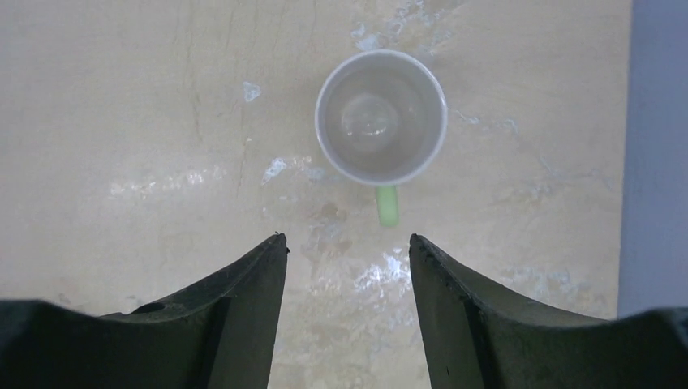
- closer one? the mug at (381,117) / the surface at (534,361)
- the surface at (534,361)
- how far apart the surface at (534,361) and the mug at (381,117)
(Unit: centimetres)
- 27.4 cm
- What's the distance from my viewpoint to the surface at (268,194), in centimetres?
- 32.3 cm
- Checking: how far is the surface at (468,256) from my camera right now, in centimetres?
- 33.8 cm
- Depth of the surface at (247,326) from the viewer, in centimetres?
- 9.2 cm
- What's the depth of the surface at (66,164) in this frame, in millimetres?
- 313 mm
